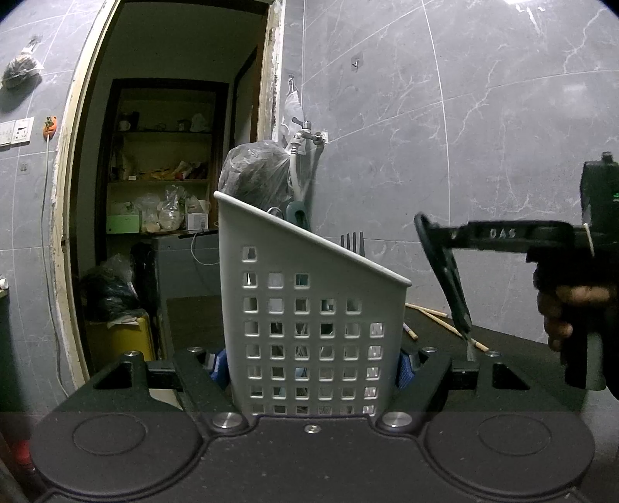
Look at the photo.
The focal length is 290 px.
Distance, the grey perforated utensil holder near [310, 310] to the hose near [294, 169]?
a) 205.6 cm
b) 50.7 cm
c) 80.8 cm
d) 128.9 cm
c
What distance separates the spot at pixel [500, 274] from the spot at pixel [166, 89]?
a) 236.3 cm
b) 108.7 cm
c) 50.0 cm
a
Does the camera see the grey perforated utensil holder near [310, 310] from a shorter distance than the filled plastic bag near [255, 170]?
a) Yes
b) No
a
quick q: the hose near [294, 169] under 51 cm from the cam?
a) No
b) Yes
a
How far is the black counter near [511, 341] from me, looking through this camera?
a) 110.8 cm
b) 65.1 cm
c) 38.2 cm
c
